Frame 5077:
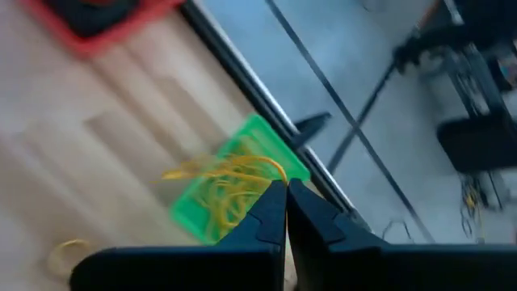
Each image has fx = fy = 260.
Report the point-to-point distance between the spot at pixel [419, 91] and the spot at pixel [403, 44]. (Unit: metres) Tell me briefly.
Roughly 0.54 m in a straight line.
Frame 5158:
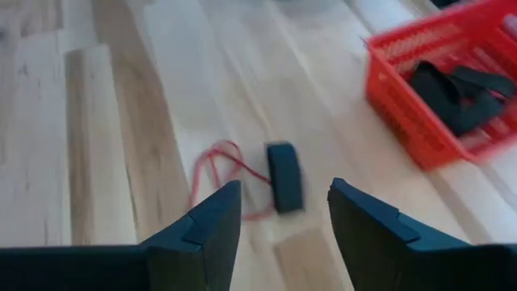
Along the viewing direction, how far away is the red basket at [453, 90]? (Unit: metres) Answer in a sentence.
That's 0.22 m.
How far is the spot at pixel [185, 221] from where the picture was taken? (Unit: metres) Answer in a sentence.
Its depth is about 0.07 m.
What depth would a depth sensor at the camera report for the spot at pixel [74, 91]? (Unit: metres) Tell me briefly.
Depth: 0.25 m.
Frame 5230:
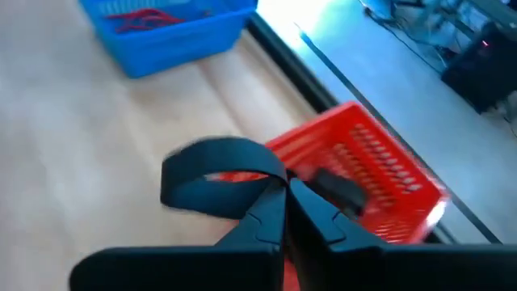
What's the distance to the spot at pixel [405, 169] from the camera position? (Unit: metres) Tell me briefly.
Maybe 0.22 m.
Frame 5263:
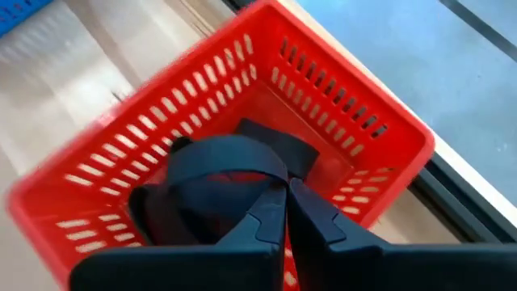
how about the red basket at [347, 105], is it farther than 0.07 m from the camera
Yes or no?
yes
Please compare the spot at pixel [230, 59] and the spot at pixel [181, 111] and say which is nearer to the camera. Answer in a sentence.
The spot at pixel [181, 111] is closest.
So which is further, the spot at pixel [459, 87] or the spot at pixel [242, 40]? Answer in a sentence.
The spot at pixel [459, 87] is further away.
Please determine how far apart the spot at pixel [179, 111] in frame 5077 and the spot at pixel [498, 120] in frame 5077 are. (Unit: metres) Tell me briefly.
~3.27 m
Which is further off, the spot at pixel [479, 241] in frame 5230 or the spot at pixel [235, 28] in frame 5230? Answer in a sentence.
The spot at pixel [479, 241] in frame 5230 is the farther one.
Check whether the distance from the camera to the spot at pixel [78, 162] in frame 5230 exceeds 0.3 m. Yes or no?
no
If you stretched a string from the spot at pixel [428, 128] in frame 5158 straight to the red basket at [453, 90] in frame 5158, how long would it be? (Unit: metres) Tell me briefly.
roughly 0.07 m
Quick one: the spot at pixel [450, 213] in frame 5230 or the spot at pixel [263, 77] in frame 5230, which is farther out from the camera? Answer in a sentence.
The spot at pixel [450, 213] in frame 5230, it's more distant.
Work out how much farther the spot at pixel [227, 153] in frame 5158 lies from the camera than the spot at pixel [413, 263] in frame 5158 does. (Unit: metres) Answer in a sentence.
It's 0.16 m farther away.
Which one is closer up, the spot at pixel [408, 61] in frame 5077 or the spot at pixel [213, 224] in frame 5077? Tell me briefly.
Closer: the spot at pixel [213, 224] in frame 5077
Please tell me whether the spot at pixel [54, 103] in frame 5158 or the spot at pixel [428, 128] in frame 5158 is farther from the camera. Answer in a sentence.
I think the spot at pixel [54, 103] in frame 5158.
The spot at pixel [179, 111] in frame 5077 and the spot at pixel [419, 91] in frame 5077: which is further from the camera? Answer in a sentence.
The spot at pixel [419, 91] in frame 5077 is the farther one.
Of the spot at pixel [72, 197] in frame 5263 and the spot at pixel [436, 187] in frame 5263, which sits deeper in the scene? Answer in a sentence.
The spot at pixel [436, 187] in frame 5263 is further away.
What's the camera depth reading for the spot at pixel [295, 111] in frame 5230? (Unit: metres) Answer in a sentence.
That's 0.29 m.
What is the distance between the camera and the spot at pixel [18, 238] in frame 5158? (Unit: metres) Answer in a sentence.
The spot at pixel [18, 238] in frame 5158 sits about 0.19 m away.
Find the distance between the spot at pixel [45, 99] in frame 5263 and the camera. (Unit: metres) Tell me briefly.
Around 0.18 m.
